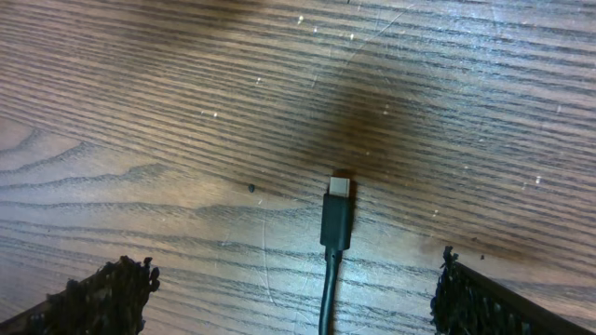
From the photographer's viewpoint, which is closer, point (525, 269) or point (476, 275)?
point (476, 275)

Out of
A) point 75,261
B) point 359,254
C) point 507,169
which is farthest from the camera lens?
point 75,261

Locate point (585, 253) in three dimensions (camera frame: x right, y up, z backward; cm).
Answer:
(9.7, -2.9, -10.0)

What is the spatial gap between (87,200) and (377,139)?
15.3cm

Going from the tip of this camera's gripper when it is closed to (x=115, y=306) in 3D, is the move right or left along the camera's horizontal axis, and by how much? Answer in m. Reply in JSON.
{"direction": "left", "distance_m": 0.047}

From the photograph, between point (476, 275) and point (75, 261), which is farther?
point (75, 261)

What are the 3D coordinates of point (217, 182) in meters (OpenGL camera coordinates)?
(-0.035, -0.007, -0.135)

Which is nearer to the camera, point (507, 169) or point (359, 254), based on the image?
point (507, 169)

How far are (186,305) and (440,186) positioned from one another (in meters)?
0.134

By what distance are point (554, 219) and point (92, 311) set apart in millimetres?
139

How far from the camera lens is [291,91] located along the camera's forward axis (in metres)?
0.118

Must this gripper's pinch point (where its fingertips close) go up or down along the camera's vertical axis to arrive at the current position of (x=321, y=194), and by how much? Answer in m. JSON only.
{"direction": "up", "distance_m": 0.024}

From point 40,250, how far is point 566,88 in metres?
0.264

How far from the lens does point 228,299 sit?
0.146 m

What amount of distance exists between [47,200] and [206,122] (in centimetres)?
11.6

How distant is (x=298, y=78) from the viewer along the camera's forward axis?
0.116 m

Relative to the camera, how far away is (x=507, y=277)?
10.8 cm

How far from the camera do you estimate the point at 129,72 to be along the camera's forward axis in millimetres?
137

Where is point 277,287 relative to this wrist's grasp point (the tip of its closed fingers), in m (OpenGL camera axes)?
(-0.008, -0.020, -0.042)

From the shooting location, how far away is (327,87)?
11.4 cm

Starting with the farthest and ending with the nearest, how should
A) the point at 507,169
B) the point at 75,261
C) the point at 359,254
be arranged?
the point at 75,261, the point at 359,254, the point at 507,169

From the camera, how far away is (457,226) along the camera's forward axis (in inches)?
4.32

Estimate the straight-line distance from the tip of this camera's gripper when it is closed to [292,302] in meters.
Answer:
0.049

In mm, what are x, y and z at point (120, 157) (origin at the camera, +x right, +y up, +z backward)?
(-86, 4, -148)

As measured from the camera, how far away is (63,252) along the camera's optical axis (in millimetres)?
174

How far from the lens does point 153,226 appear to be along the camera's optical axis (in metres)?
0.151

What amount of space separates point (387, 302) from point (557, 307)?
57mm
